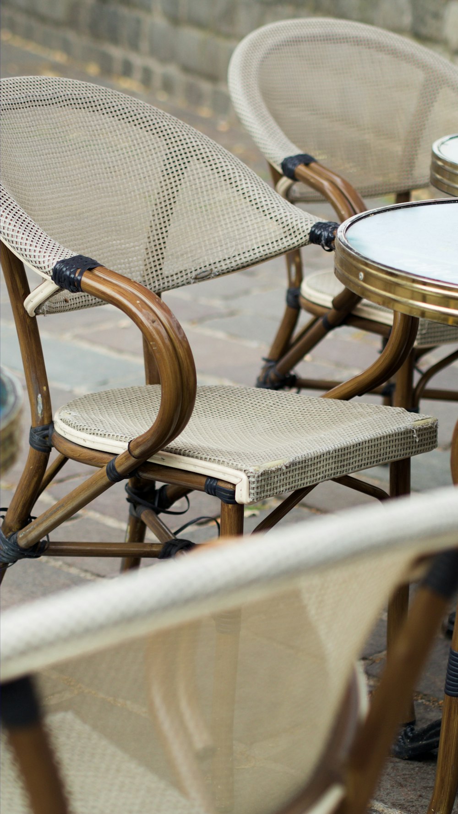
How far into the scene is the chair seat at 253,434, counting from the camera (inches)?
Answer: ~80.0 in
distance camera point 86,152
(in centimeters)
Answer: ~226.5 cm
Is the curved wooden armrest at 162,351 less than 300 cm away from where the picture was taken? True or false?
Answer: True
